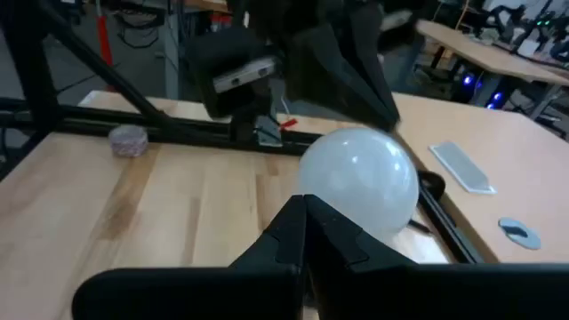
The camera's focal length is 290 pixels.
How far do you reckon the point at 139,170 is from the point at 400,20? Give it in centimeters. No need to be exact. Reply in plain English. Around 44 cm, point to point.
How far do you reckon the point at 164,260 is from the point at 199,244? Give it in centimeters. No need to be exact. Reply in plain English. Around 5 cm, point to point.
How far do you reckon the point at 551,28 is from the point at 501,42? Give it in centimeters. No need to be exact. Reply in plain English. Around 46 cm, point to point.
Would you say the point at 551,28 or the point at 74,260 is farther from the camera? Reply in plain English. It's the point at 551,28.
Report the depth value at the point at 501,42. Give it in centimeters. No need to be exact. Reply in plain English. I'd estimate 270 cm.
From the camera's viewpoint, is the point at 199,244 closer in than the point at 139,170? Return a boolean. true
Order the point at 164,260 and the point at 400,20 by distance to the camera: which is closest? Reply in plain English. That would be the point at 400,20.
